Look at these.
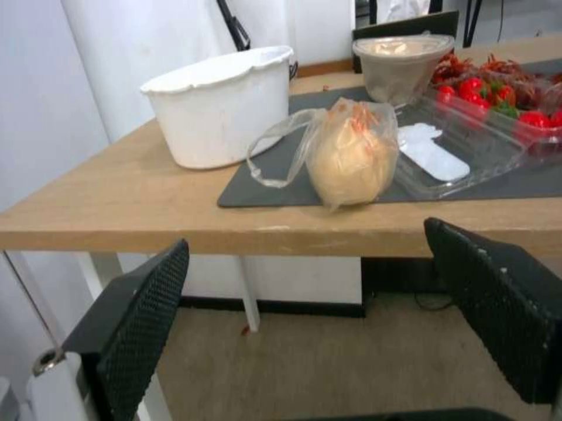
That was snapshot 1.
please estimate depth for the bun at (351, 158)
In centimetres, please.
24.2

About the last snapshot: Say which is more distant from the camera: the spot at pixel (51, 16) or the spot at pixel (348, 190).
spot at pixel (51, 16)

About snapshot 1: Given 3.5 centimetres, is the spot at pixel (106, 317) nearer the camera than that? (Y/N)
N

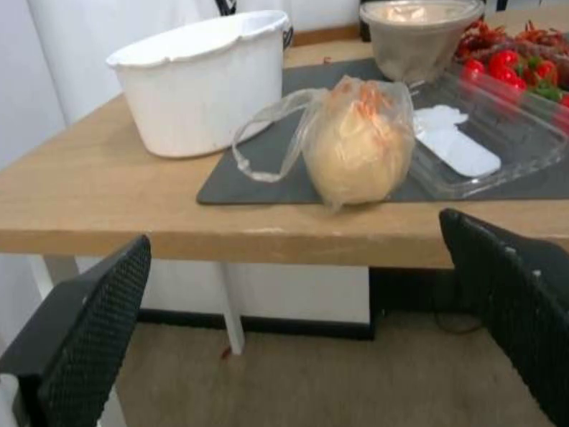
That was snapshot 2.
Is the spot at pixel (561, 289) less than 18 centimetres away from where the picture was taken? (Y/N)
Y

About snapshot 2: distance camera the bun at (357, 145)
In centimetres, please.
25.3

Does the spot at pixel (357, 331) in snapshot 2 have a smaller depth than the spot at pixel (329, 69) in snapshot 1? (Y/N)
N

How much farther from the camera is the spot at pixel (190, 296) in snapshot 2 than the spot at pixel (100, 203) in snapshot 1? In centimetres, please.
81.7

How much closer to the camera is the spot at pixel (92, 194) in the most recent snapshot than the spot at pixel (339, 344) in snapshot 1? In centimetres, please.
63.1

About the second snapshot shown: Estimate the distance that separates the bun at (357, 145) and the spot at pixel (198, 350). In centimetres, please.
102.3

